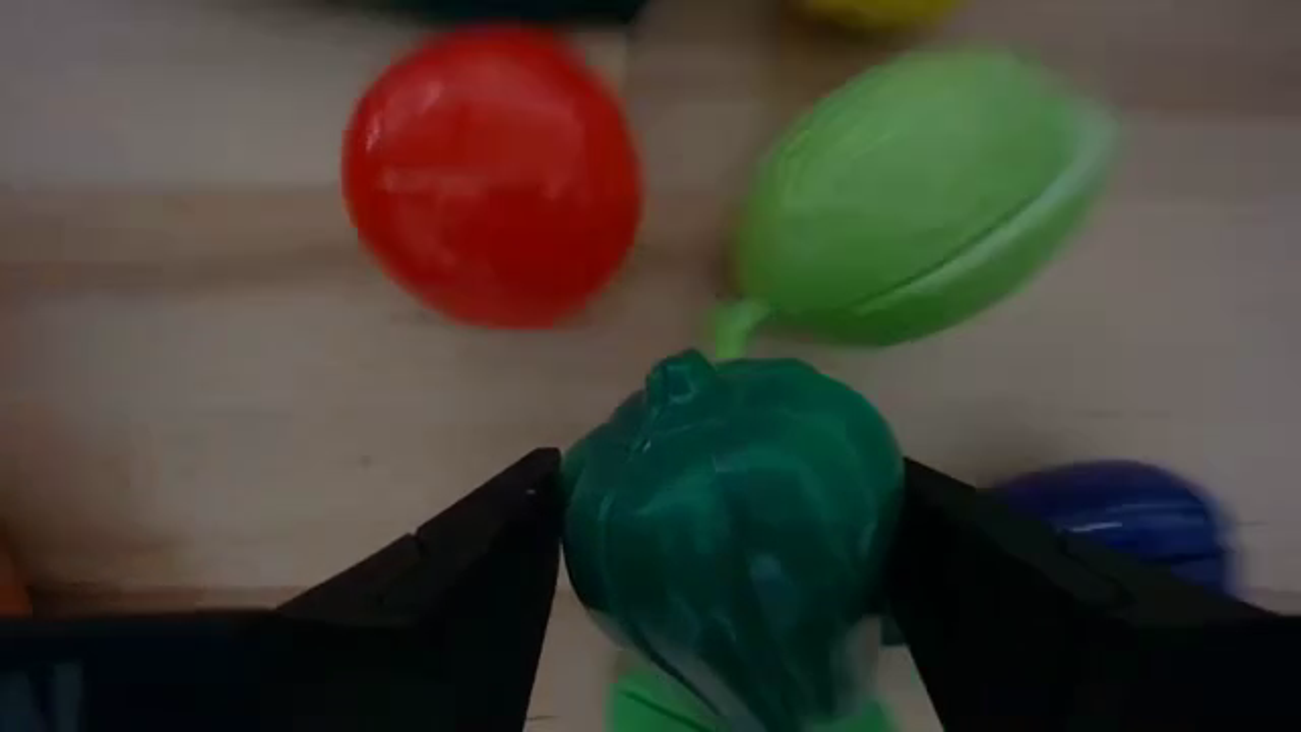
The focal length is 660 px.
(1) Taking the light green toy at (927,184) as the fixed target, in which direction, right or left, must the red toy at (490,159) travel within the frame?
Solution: Right
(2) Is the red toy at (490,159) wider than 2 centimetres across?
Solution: Yes
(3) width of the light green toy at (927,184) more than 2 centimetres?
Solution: Yes
